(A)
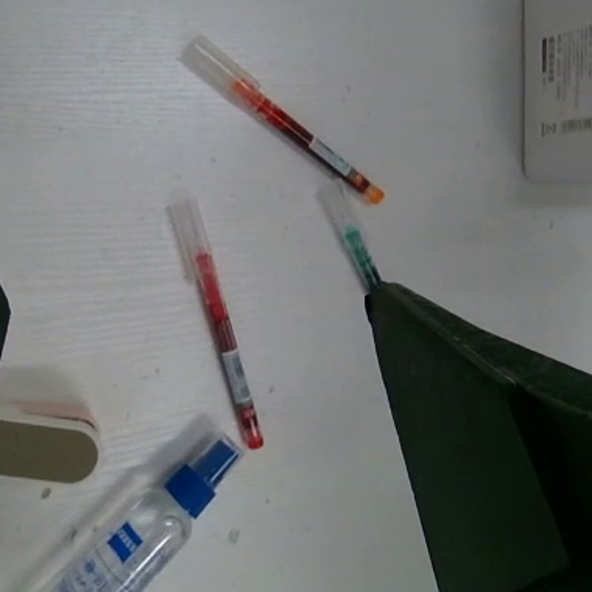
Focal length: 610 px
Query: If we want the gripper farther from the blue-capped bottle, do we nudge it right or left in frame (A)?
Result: right
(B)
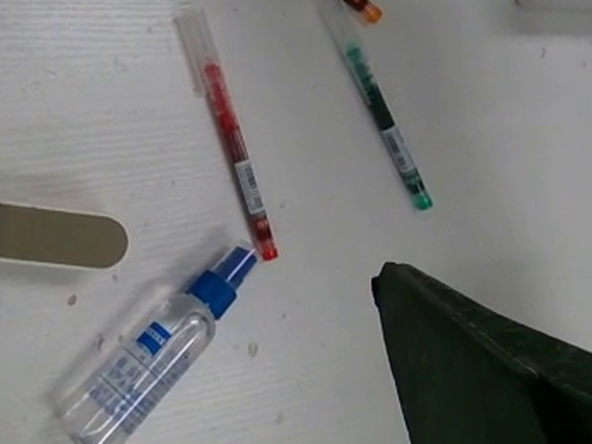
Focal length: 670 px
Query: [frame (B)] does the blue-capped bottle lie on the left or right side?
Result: left
